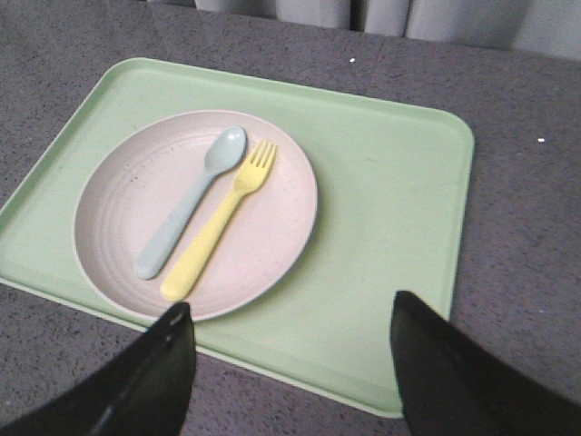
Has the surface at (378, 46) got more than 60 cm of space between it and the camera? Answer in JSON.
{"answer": false}

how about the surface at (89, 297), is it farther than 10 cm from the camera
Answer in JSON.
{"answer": true}

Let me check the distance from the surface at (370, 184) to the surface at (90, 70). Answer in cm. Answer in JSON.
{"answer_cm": 33.5}

